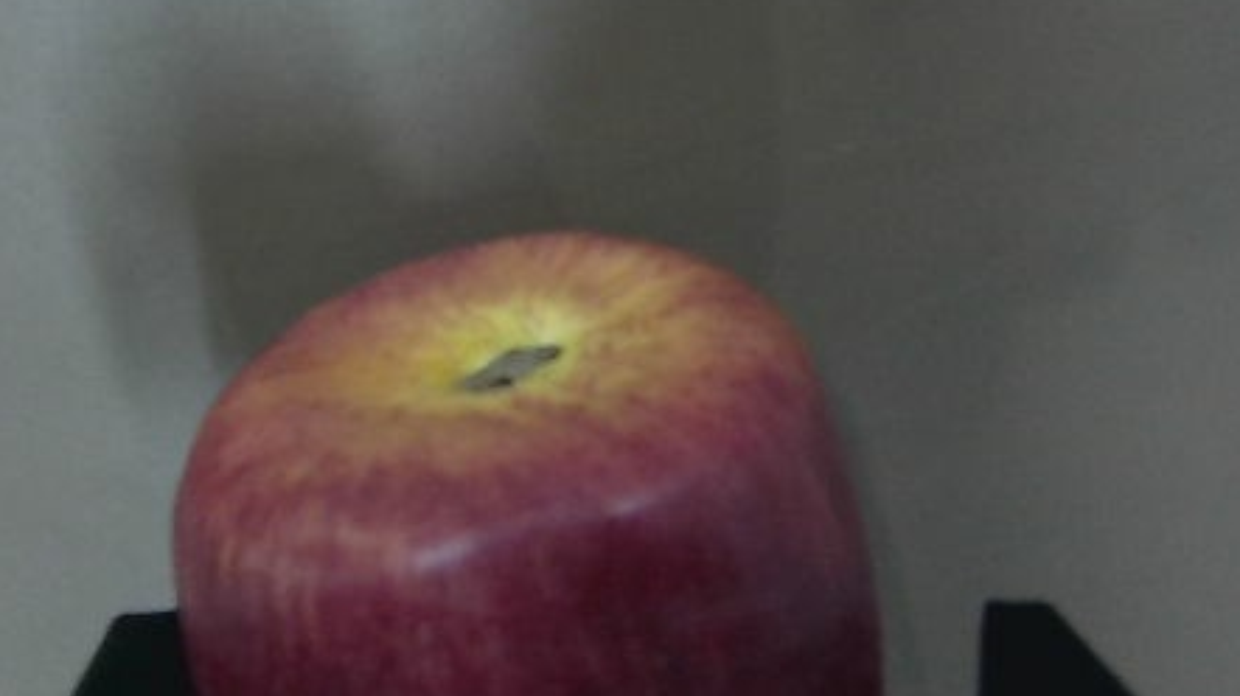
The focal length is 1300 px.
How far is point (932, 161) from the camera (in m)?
0.16
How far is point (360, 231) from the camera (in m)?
0.17
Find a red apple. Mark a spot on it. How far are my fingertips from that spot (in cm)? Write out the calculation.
Where the fingertips would meet: at (573, 633), depth ≈ 16.0 cm
Red apple: at (517, 543), depth ≈ 10.7 cm
Forward = object depth - fingertip depth = 10.7 - 16.0 = -5.3 cm
Right of the fingertips ≈ -0.9 cm
Down from the fingertips ≈ -2.7 cm
Total distance = sqrt(forward^2 + right^2 + down^2) = sqrt((-5.3)^2 + (-0.9)^2 + (-2.7)^2) = 6.0 cm
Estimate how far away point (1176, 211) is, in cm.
16.6
